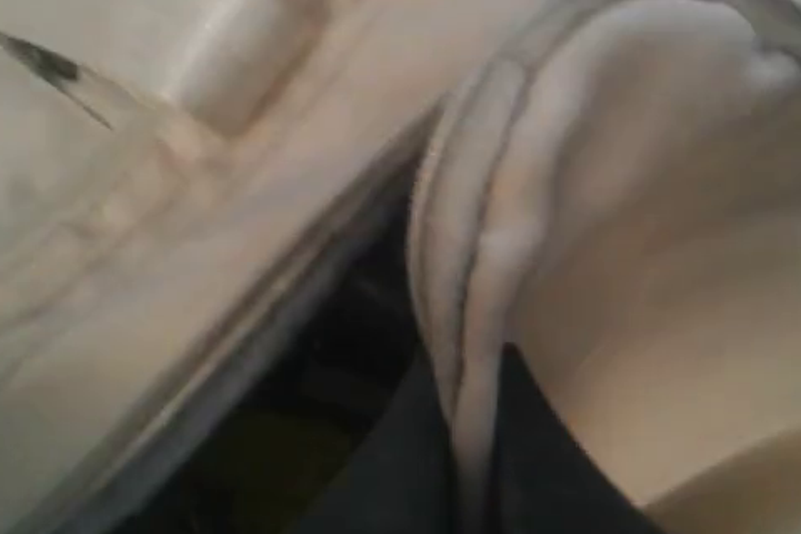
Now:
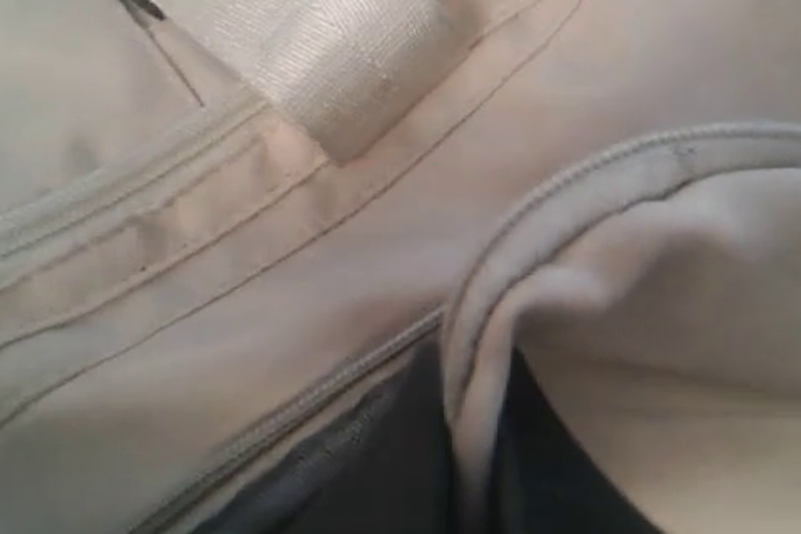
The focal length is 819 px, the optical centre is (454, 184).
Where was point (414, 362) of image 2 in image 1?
on the gripper
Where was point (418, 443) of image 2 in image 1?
on the gripper
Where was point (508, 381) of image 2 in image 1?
on the gripper
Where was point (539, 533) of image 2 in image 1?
on the gripper
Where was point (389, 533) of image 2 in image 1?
on the gripper
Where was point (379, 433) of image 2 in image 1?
on the gripper
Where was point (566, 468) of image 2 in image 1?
on the gripper
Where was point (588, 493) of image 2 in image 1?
on the gripper
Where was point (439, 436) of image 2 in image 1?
on the gripper
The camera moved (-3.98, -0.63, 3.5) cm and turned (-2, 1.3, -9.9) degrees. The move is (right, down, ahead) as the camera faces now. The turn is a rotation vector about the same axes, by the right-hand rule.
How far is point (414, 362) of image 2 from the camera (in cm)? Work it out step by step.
Match in image 1: it moves with the camera, so can't triangulate
Depth ≈ 10.7 cm
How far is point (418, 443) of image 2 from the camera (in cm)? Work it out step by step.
Match in image 1: it moves with the camera, so can't triangulate
Depth ≈ 8.8 cm
